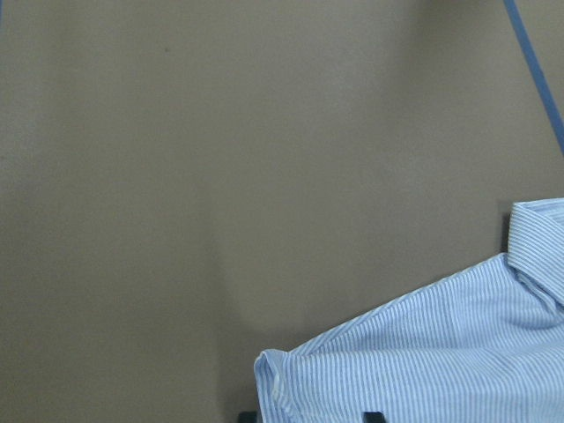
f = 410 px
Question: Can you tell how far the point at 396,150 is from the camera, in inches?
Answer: 11.0 inches

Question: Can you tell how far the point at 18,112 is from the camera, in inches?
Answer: 10.5 inches

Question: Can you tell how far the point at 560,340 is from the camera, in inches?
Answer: 9.3 inches

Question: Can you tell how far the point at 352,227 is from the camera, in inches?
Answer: 10.2 inches

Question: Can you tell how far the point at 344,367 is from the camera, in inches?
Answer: 7.9 inches

